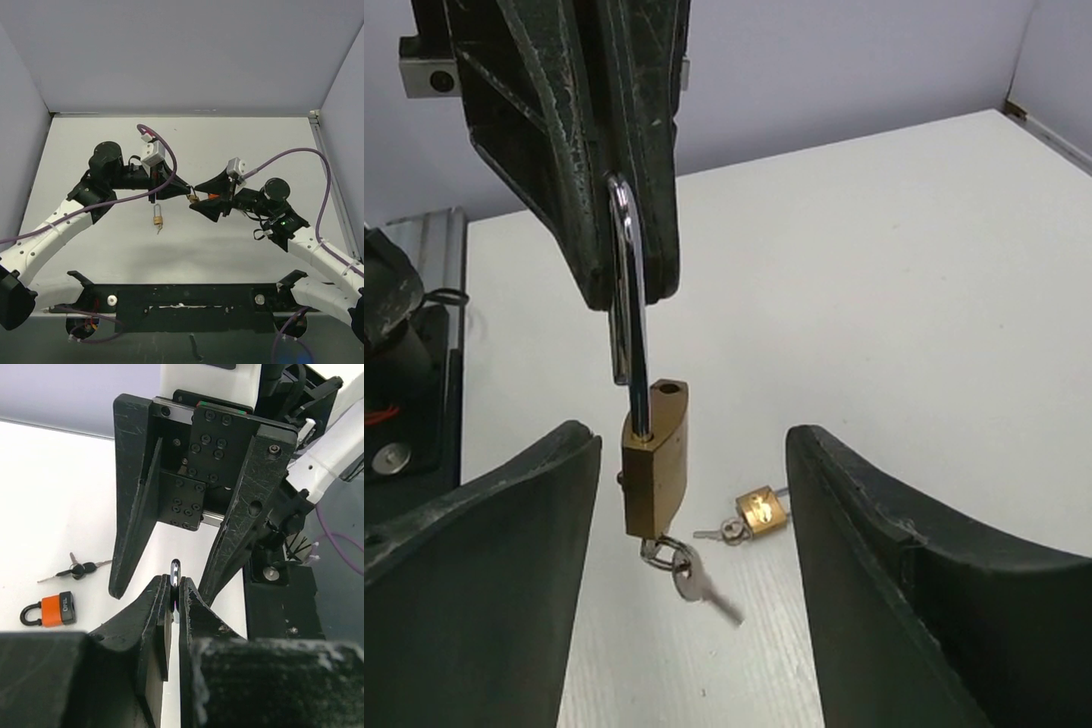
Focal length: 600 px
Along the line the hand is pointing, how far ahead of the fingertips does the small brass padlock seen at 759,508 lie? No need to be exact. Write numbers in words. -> one hundred three millimetres
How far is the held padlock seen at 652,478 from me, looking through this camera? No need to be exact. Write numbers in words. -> one hundred thirty millimetres
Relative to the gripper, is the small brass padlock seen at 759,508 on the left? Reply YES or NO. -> NO
